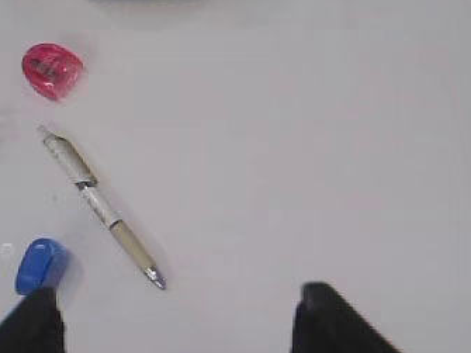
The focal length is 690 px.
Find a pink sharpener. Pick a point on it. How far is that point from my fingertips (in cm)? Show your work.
Where the fingertips would meet: pixel (174, 305), depth ≈ 12.1 cm
Pink sharpener: pixel (52, 68), depth ≈ 50.7 cm
Ahead = object depth - fingertip depth = 50.7 - 12.1 = 38.6 cm
Right of the fingertips ≈ -9.3 cm
Down from the fingertips ≈ -9.3 cm
Total distance = sqrt(ahead^2 + right^2 + down^2) = sqrt(38.6^2 + (-9.3)^2 + (-9.3)^2) = 40.8 cm
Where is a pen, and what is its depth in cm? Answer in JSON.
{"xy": [58, 145], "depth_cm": 49.1}
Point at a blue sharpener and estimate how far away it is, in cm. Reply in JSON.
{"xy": [45, 260], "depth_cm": 43.4}
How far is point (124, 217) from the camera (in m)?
0.477
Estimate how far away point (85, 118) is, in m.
0.507
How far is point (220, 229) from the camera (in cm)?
46.7
